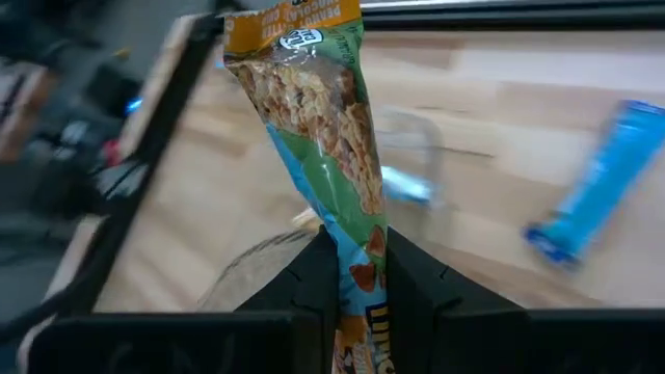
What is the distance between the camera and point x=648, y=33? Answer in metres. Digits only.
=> 0.264
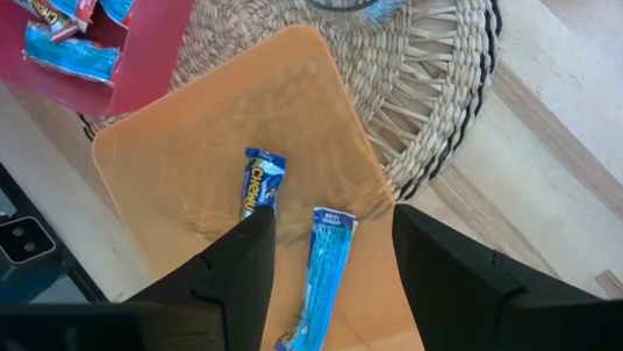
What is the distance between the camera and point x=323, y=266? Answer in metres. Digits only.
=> 0.293
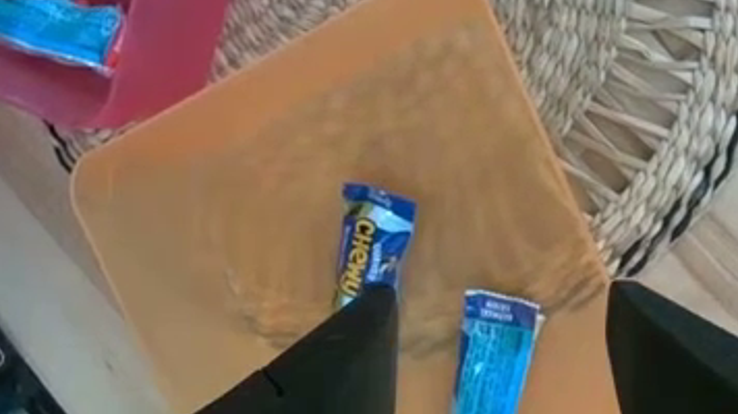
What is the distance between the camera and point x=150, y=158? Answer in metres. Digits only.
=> 0.285
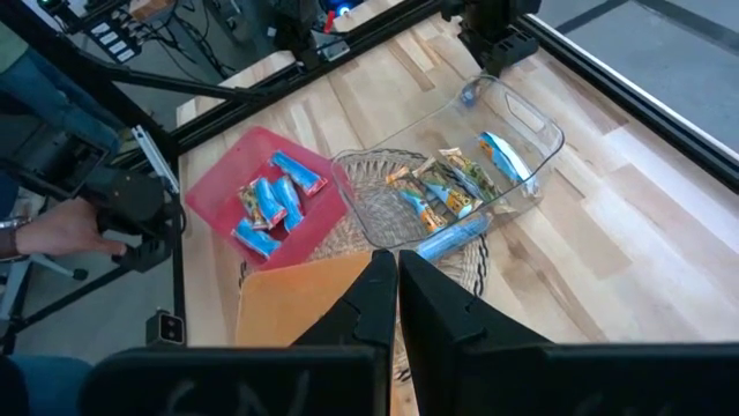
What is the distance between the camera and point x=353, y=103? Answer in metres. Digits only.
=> 0.724
